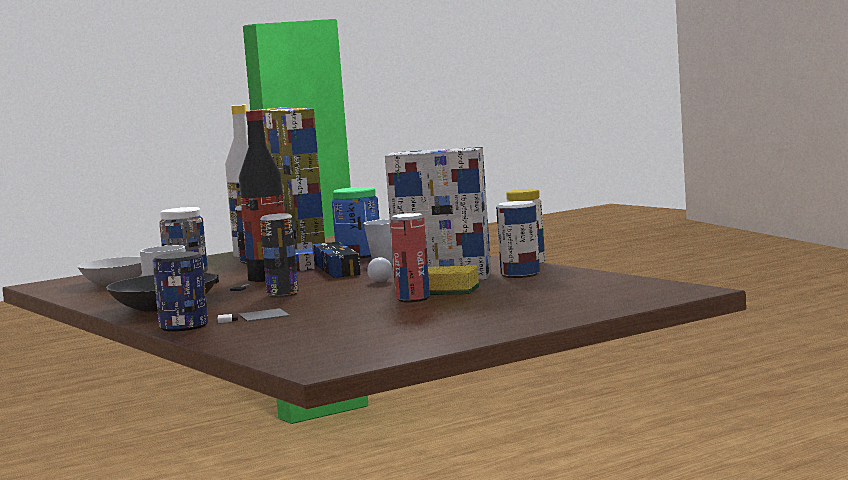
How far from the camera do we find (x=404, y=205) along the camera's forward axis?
243.0 cm

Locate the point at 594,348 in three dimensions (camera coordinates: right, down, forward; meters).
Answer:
(0.575, 0.366, 4.905)

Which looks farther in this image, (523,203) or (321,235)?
(321,235)

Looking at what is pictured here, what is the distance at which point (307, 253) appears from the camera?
105.30 inches

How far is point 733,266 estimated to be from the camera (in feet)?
20.712

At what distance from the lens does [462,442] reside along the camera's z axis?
3.886 m

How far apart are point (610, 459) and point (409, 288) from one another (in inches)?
60.39

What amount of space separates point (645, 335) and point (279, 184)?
2.709 metres

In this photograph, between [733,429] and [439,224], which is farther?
[733,429]

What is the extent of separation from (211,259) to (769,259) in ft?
13.180

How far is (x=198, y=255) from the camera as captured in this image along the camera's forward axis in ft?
7.151

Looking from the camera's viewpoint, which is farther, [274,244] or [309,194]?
[309,194]

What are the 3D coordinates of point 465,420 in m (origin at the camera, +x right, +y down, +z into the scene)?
(0.117, 0.509, 4.107)

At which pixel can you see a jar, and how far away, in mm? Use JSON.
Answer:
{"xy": [354, 217], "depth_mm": 2754}

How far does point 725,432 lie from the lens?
12.450ft

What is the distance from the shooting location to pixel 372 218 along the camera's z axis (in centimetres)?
276.8

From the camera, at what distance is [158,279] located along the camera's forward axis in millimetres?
2167

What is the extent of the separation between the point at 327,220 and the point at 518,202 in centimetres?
184.3
